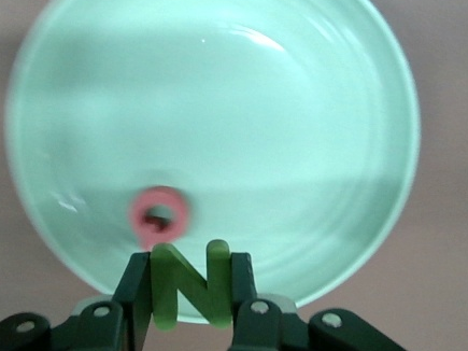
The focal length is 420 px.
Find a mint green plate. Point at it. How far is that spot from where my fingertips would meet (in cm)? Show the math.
Where the fingertips would meet: at (190, 275), depth ≈ 16.4 cm
Mint green plate: at (211, 65), depth ≈ 21.3 cm
Ahead = object depth − fingertip depth = 21.3 − 16.4 = 4.9 cm
Right of the fingertips ≈ 0.8 cm
Down from the fingertips ≈ -8.9 cm
Total distance = √(ahead² + right² + down²) = √(4.9² + 0.8² + (-8.9)²) = 10.2 cm
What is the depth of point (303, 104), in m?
0.217
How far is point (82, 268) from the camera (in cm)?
22.1
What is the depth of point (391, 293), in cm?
24.8
